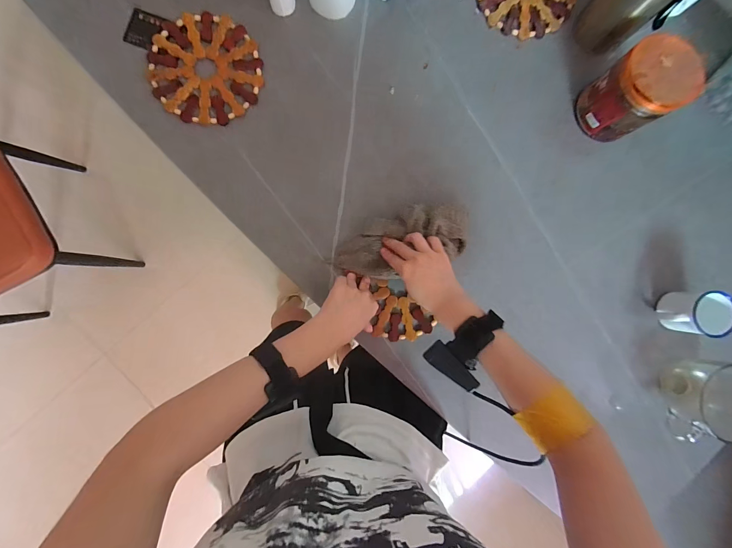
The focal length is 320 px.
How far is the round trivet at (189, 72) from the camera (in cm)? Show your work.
Edge pixels: (147, 68), (263, 68)
Physical span: about 16.7 cm
Span in pixels = 263 - 147 = 116 px
Depth = focal length * physical span / span in pixels = 320 * 16.7 / 116 = 46.1 cm
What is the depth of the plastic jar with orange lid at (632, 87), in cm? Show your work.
Edge pixels: (575, 119), (701, 56)
Physical span: about 19.6 cm
Span in pixels = sqrt((701 - 575)^2 + (119 - 56)^2) = 141 px
Depth = focal length * physical span / span in pixels = 320 * 19.6 / 141 = 44.5 cm
